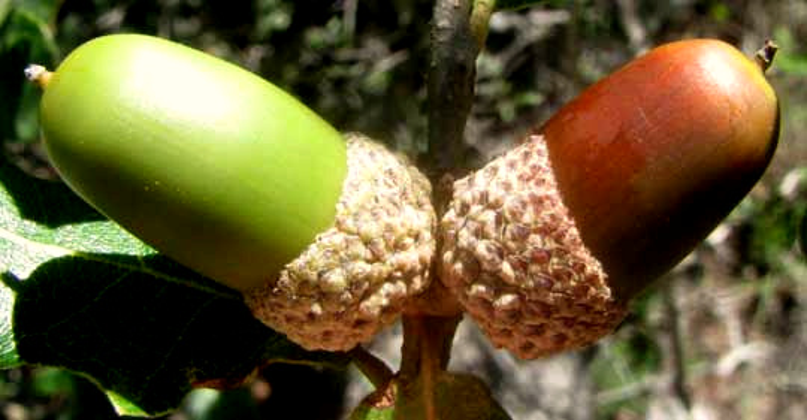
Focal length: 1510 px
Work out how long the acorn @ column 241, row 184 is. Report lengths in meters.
0.025 meters or so.
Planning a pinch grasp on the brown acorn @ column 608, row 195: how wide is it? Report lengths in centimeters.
Somewhere near 1.1 centimeters.
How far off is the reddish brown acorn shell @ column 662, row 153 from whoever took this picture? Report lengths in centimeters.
The depth is 8.2 centimeters.
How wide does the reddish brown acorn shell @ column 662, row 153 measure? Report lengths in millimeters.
13 millimeters or so.
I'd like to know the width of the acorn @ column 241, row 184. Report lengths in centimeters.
roughly 1.1 centimeters
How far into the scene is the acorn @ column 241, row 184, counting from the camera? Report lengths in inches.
Maybe 3.2 inches.
